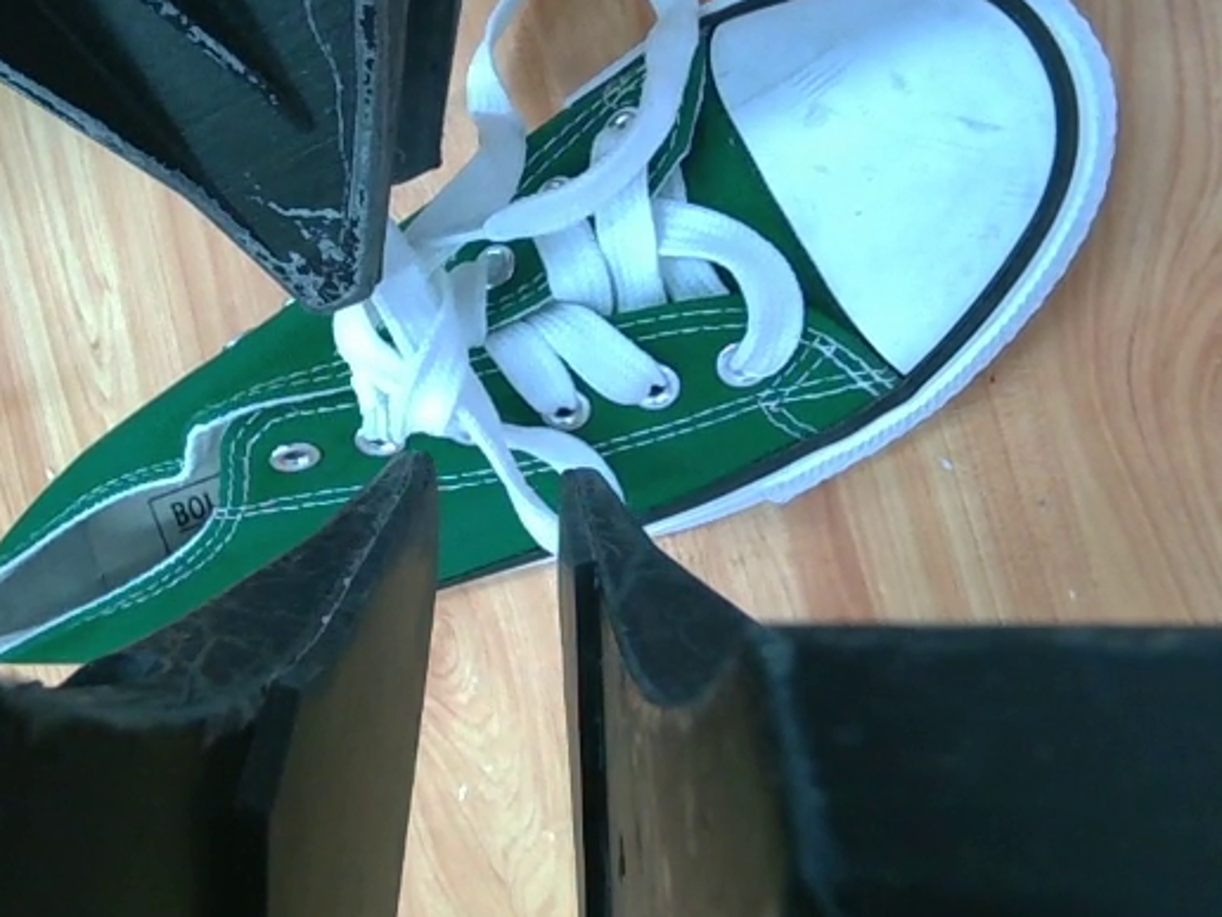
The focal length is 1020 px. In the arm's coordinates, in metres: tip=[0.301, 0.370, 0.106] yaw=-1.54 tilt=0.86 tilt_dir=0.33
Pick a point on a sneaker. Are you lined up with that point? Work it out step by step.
Sneaker: at (723, 273)
Spot straight below the gripper: (583, 437)
Gap right in the image ≈ 0.026 m
Gap up in the image ≈ 0.030 m
Image right, in the arm's axes = (cos(yaw), sin(yaw)) = (cos(-1.54), sin(-1.54)) = (0.031, -1.000)
Image up, in the arm's axes = (-sin(yaw), cos(yaw)) = (1.000, 0.031)
Move = gap right × image right + gap up × image up = 0.026 × (0.031, -1.000) + 0.030 × (1.000, 0.031) = (0.031, -0.025) m
Target = tip + move = (0.301, 0.370) + (0.031, -0.025) = (0.332, 0.345) m
Length of the move = √(0.031² + (-0.025)²) = 0.040 m
Lined up (within 0.02 m)? 0.040 ≥ 0.02, so no
